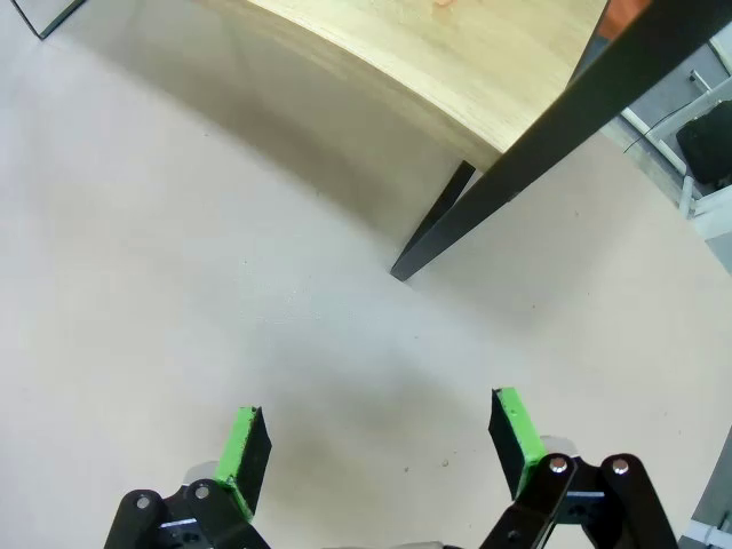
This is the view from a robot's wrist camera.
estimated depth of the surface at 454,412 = 25 cm
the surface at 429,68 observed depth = 10 cm
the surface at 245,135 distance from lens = 26 cm
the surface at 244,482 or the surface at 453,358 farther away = The surface at 453,358
